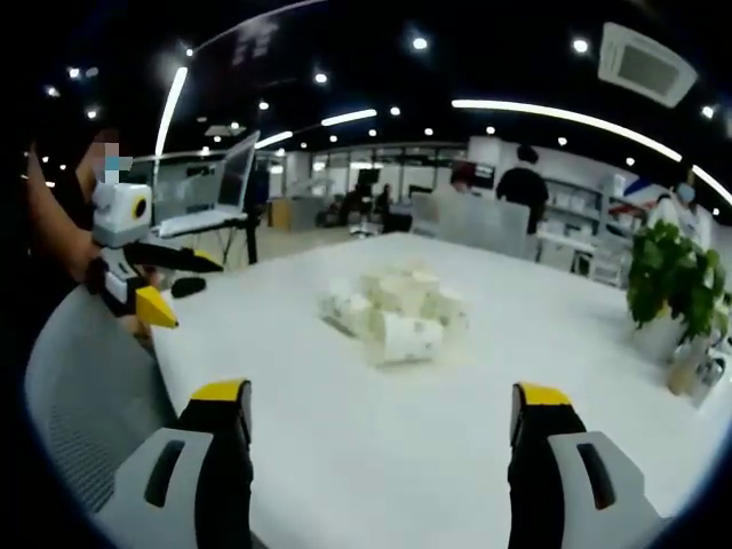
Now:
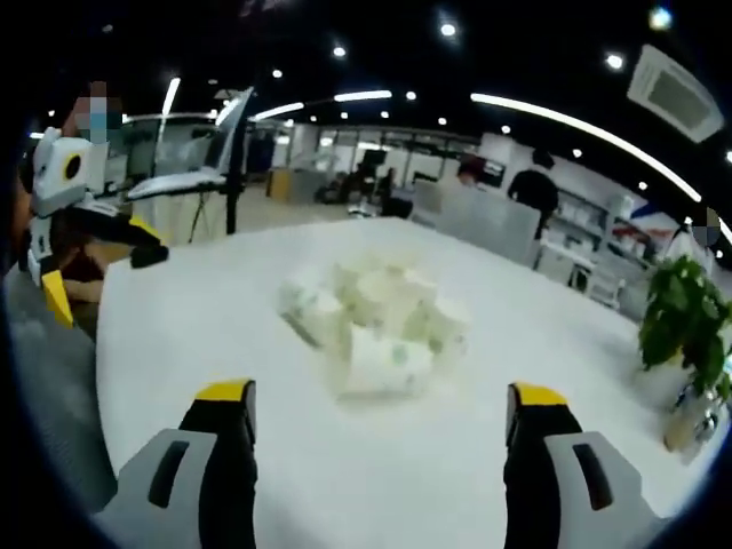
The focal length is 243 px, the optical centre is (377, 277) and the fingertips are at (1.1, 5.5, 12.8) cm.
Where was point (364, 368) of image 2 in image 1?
[394, 343]
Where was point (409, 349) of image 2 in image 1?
[425, 324]
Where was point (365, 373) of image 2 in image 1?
[395, 346]
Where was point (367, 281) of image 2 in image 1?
[387, 282]
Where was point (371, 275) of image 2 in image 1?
[388, 277]
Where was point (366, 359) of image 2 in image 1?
[396, 335]
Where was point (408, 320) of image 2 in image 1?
[422, 306]
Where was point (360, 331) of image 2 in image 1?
[389, 315]
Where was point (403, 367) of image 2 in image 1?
[422, 337]
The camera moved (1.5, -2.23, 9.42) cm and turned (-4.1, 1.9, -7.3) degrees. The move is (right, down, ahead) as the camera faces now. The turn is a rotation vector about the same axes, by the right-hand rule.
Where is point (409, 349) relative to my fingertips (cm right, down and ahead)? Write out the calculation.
Same point in image 1: (425, 324)
Lens distortion: small
Corrected for the turn = (425, 324) rotated by (4.1, -1.9, 7.3) degrees = (411, 311)
Parallax in y = 311 − 349 = -38 px
Pixels from centre = 311 − 277 = 34 px
Depth = (focal length × move down − pixels from centre × move ahead) / parallax = (243 × (-2.23) − 34 × 9.42) / (-38) = (-541.89 − 320.28) / (-38) = -862.17 / (-38) = 22.7 cm
Right of the camera ≈ 3.1 cm
Down from the camera ≈ 6.9 cm
From the fingertips = (right, down, depth) − fingertips = (3.1, 6.9, 22.7) − (1.1, 5.5, 12.8) = (2.0, 1.4, 9.9) cm
Between the fingers? no
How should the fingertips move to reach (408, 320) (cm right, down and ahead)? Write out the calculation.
Same point in image 1: (422, 306)
Lens distortion: small
Corrected for the turn = (422, 306) rotated by (4.1, -1.9, 7.3) degrees = (411, 293)
Parallax in y = 293 − 320 = -27 px
Pixels from centre = 293 − 277 = 16 px
Depth = (focal length × move down − pixels from centre × move ahead) / parallax = (243 × (-2.23) − 16 × 9.42) / (-27) = (-541.89 − 150.72) / (-27) = -692.61 / (-27) = 25.7 cm
Right of the camera = (x − centre x) × depth / focal length = (408 − 377) × 25.7 / 243 = 3.3 cm
Down from the camera = (y − centre y) × depth / focal length = (320 − 277) × 25.7 / 243 = 4.5 cm
From the fingertips = (right, down, depth) − fingertips = (3.3, 4.5, 25.7) − (1.1, 5.5, 12.8) = (2.2, -1.0, 12.9) cm
Between the fingers? no
